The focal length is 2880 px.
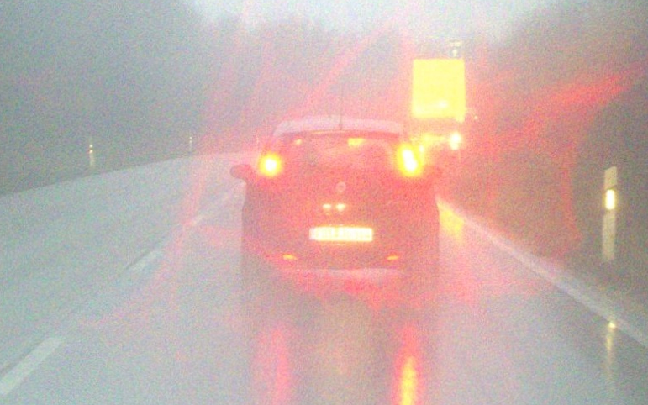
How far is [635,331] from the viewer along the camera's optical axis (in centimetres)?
2907

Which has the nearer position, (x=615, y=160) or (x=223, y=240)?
(x=223, y=240)

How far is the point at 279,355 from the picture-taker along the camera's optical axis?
910 inches

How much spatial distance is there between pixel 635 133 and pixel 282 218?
691 cm

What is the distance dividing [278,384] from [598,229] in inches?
278

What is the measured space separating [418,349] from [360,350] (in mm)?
462

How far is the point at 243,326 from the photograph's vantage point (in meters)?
23.0

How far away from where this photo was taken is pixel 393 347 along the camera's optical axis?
23002 mm

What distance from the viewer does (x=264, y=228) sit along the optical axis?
23024mm

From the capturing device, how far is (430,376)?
2303 cm

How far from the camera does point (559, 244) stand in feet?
95.3

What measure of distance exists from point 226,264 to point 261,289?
425 mm

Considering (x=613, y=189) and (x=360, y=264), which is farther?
(x=613, y=189)

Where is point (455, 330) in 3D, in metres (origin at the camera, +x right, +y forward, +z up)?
(1.05, 23.01, -1.02)

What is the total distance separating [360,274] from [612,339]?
6.48m

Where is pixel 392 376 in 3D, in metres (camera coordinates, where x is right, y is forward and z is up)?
(0.55, 23.12, -1.38)

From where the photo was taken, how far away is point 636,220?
29051 millimetres

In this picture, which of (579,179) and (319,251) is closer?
(319,251)

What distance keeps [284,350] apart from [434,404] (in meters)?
1.28

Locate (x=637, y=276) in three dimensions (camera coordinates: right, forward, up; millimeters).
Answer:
(3156, 28968, -734)

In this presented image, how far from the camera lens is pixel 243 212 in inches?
903
